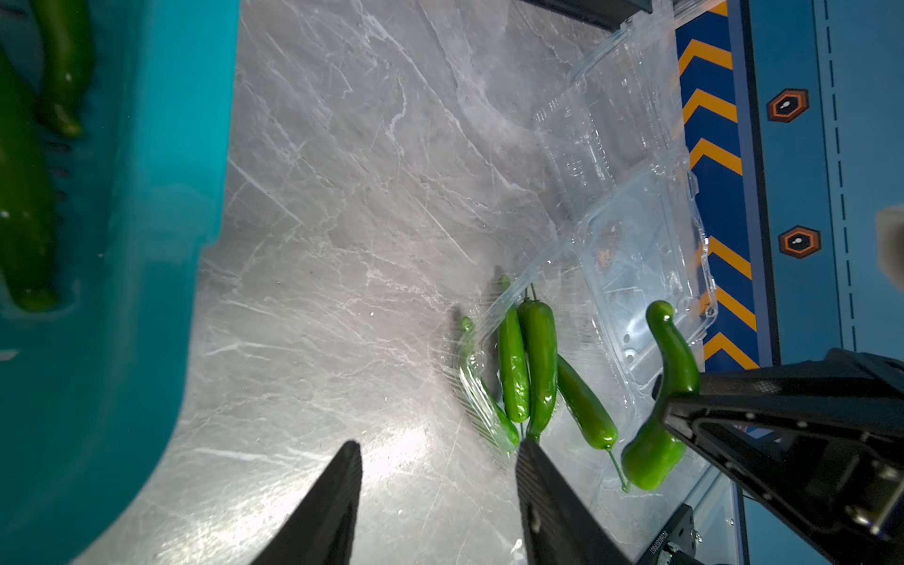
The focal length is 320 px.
Camera view: the pepper located at 654,452 left or right of the gripper?
Answer: right
How far ahead, along the approach direction, is the pepper located at 654,452 from the gripper fingers?
Answer: 5.1 cm
